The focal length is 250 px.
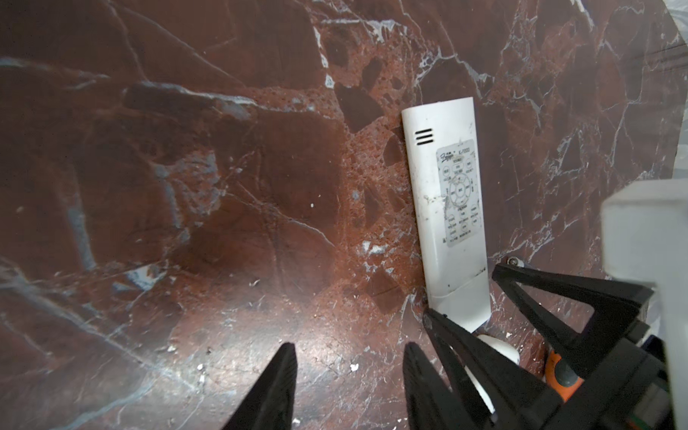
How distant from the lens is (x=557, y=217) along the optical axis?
0.263m

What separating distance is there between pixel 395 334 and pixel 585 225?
11.32 inches

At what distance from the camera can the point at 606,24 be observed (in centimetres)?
27.1

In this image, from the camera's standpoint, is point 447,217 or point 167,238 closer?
point 167,238

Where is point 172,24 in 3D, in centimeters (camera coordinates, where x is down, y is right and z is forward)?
(-7.2, -6.9, 10.4)

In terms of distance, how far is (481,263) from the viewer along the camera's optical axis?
0.186 metres

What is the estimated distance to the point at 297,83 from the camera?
12.9 centimetres

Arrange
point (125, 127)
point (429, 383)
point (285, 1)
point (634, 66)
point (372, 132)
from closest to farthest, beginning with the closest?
point (429, 383) < point (125, 127) < point (285, 1) < point (372, 132) < point (634, 66)

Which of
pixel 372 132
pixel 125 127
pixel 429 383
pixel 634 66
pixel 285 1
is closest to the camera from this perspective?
pixel 429 383

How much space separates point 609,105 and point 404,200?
1.057 feet

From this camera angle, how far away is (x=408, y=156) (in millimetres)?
158

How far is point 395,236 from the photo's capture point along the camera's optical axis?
169 mm

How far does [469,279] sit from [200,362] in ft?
0.557

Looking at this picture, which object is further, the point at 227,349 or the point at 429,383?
the point at 227,349

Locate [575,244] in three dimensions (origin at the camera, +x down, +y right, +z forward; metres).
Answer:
(0.032, 0.270, 0.290)

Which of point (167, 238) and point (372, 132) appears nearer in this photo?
point (167, 238)

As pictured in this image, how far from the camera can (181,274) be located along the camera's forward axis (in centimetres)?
11.5

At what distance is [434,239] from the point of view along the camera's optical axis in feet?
0.536

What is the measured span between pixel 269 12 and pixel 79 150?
94 millimetres

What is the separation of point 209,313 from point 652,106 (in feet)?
1.970

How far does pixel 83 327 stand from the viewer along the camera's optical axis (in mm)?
102

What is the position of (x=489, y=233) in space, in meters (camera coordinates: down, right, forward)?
(0.015, 0.123, 0.212)

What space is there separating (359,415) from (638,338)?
160 mm
